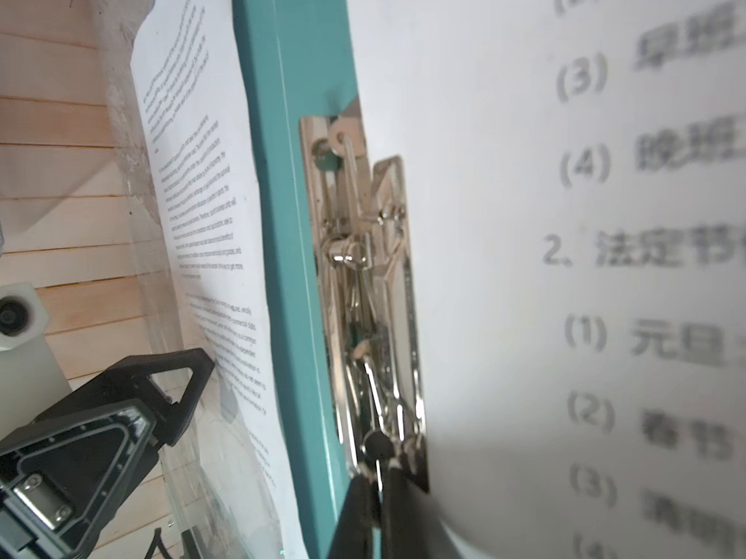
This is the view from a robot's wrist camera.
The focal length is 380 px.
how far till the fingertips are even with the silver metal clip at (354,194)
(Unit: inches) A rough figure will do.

1 in.

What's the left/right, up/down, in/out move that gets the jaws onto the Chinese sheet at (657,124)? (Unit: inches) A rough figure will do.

It's 1 in right, 3 in up and 1 in back.

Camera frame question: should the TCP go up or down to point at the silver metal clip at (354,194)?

Direction: up.

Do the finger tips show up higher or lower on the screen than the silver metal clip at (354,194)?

The finger tips are lower in the image.

